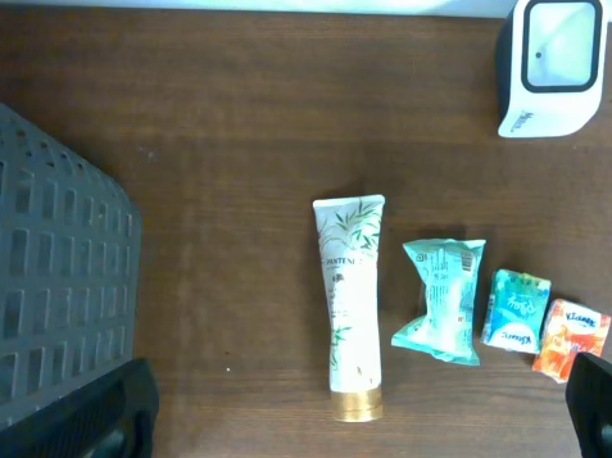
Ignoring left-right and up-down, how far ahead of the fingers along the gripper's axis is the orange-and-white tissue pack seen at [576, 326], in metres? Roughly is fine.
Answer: 0.26
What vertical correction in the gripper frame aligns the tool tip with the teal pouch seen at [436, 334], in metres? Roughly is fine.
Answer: down by 0.18
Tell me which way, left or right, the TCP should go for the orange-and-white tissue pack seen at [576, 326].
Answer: right
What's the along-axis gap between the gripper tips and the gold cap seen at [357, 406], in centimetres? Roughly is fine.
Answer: 20
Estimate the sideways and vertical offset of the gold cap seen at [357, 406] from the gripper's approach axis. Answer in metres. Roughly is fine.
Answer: left by 0.01, then down by 0.24
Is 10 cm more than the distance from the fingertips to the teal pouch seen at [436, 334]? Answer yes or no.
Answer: No.
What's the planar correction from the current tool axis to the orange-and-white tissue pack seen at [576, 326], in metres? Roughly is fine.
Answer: right by 0.21, then down by 0.19
